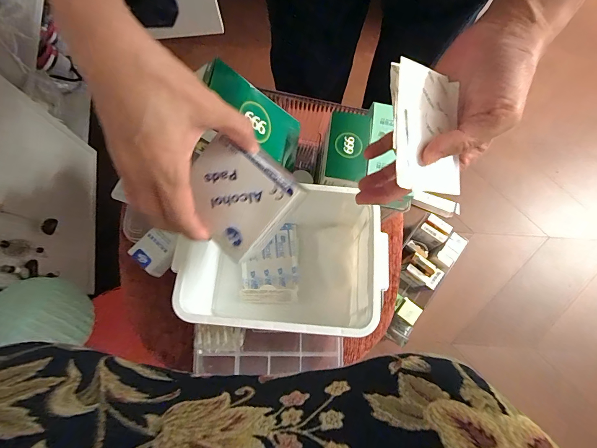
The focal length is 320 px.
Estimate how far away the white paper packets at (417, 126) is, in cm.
23.8
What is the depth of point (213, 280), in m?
0.331
